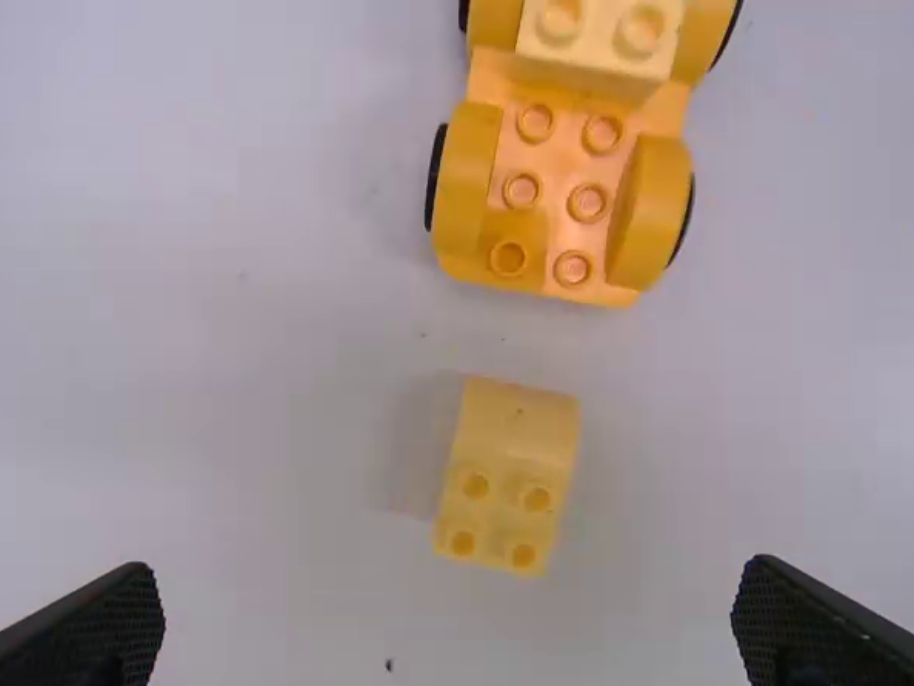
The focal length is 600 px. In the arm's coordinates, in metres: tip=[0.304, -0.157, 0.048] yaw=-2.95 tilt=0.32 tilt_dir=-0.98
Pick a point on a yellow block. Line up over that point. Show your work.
Yellow block: at (510, 476)
Spot straight below the gripper: (478, 476)
Gap right in the picture ≈ 0.008 m
Gap up in the picture ≈ -0.001 m
Picture right, in the arm's axes = (cos(yaw), sin(yaw)) = (cos(-2.95), sin(-2.95)) = (-0.982, -0.190)
Picture up, in the arm's axes = (-sin(yaw), cos(yaw)) = (0.190, -0.982)
Move = gap right × picture right + gap up × picture up = 0.008 × (-0.982, -0.190) + (-0.001) × (0.190, -0.982) = (-0.008, -0.001) m
Target = tip + move = (0.304, -0.157) + (-0.008, -0.001) = (0.296, -0.158) m
Distance to move = √((-0.008)² + (-0.001)²) = 0.008 m
Lined up to begin with (within 0.02 m)? 0.008 < 0.02, so yes
